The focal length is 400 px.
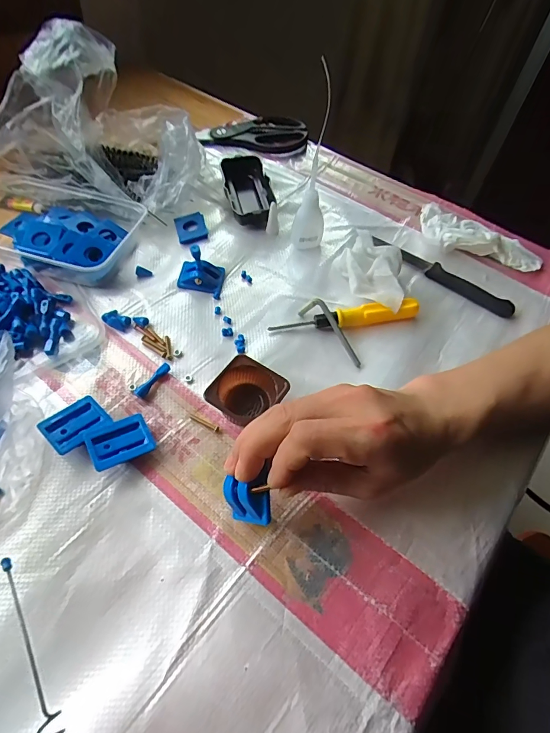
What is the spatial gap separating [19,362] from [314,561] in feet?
1.00

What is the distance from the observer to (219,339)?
378mm

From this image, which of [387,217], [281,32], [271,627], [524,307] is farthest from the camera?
[281,32]

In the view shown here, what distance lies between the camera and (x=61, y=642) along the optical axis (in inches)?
9.55

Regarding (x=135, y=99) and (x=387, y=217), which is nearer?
(x=387, y=217)

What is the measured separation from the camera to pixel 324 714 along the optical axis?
0.23 metres

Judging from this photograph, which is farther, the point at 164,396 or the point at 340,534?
the point at 164,396

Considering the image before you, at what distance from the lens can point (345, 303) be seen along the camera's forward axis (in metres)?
0.41

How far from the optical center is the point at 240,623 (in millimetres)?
251

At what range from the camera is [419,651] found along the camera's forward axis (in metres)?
0.25

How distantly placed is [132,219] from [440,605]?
1.499ft

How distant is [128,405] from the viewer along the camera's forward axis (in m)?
0.33

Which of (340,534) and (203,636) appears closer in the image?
(203,636)

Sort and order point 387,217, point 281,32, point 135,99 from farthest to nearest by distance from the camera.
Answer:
1. point 281,32
2. point 135,99
3. point 387,217

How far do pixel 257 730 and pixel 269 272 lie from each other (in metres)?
0.37

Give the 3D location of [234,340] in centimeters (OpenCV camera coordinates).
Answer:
(-3.8, -2.5, 37.8)

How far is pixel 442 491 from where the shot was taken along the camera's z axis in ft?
1.00

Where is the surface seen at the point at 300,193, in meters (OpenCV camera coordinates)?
(0.032, -0.222, 0.511)

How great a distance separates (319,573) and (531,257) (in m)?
0.42

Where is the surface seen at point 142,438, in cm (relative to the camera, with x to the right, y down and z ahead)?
(-10.3, 5.6, 30.9)

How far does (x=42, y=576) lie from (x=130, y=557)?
0.06m

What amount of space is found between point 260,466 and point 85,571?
141mm

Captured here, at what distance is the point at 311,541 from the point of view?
27.9 cm
